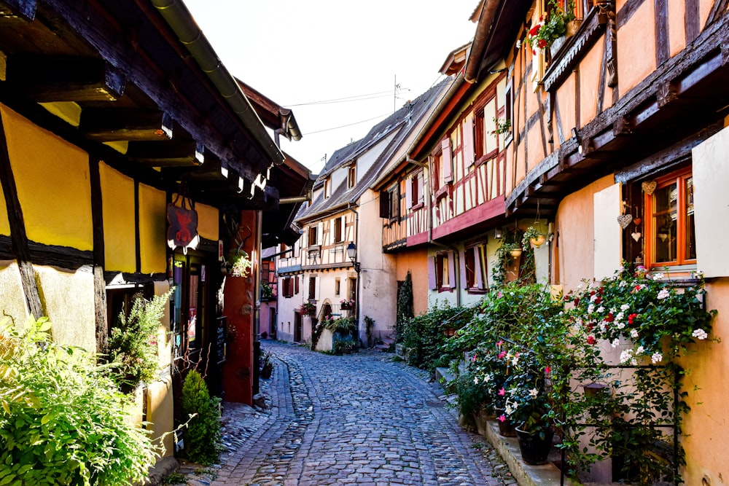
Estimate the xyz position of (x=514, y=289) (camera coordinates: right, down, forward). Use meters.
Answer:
(1.55, 0.48, 5.77)

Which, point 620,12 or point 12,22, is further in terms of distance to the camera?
point 620,12

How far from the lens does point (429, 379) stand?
11.4 metres

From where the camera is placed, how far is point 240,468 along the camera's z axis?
5547 mm

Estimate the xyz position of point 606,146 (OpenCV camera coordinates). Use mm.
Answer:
(1910, -766, 4406)

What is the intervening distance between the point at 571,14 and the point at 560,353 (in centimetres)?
324

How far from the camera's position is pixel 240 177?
18.6 feet

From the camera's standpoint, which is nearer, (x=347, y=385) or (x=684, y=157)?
(x=684, y=157)

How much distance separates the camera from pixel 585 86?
4.95 metres

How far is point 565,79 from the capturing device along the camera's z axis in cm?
545

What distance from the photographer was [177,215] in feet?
17.0

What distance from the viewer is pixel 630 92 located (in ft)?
13.1

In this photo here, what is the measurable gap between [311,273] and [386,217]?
686 cm

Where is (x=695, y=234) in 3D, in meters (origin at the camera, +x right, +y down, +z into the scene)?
(2.14, -0.05, 3.60)

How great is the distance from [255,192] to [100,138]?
3.29m

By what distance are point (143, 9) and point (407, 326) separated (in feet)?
40.6

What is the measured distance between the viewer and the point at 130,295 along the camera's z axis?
468 centimetres

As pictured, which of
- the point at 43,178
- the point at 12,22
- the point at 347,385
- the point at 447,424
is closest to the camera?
the point at 12,22

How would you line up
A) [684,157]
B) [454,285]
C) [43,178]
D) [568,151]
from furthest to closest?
[454,285], [568,151], [684,157], [43,178]

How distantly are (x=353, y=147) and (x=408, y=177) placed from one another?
40.3ft

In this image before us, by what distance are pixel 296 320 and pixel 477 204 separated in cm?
1820

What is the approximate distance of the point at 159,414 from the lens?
187 inches

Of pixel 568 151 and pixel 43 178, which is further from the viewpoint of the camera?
pixel 568 151
